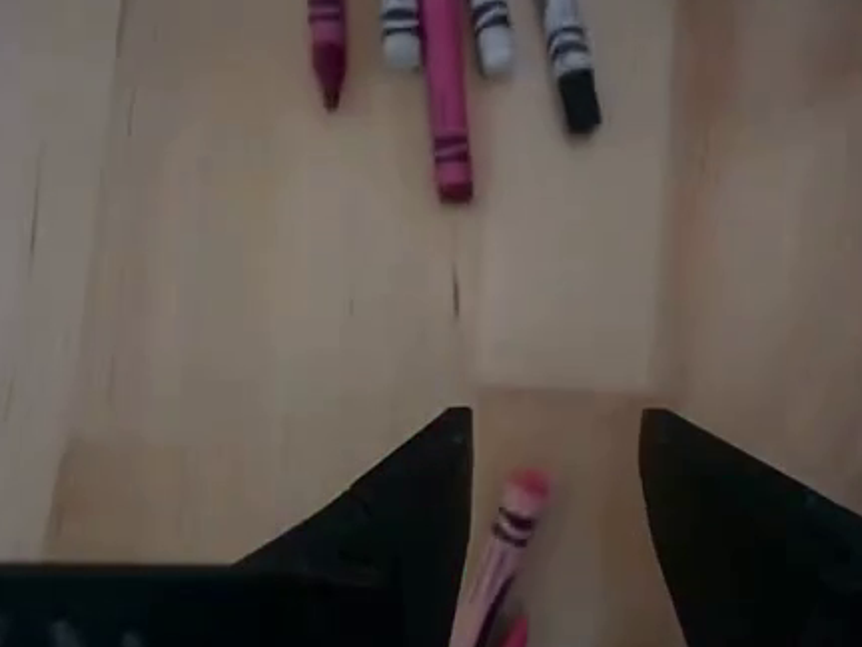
[request] How much distance separates the camera from the pink crayon at (447,74)?
[reply] 14.6 centimetres
[request] What's the sideways correction so the jaws line up with the pink crayon at (447,74)?
[reply] left by 2.3 centimetres
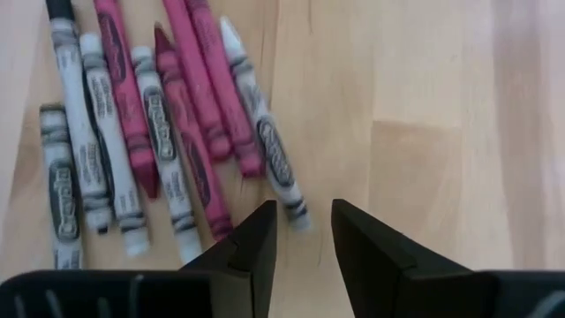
[request] How much distance separates the camera from the thin pink crayon at (199,85)?
[reply] 11.0 centimetres
[request] What's the sideways correction so the jaws line up with the thin pink crayon at (199,85)?
[reply] left by 4.2 centimetres
